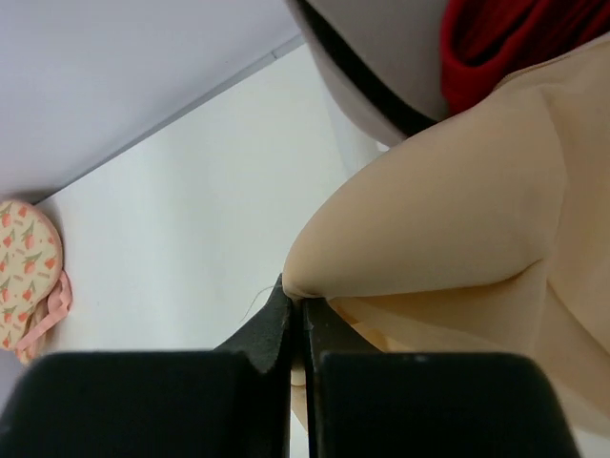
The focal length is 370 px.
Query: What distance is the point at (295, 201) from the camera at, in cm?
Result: 32.6
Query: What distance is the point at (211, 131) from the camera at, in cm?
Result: 38.5
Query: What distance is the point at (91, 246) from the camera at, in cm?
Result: 57.7
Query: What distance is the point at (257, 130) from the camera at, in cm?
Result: 34.6
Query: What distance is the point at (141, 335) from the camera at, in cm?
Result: 51.1
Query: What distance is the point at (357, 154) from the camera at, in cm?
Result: 28.5
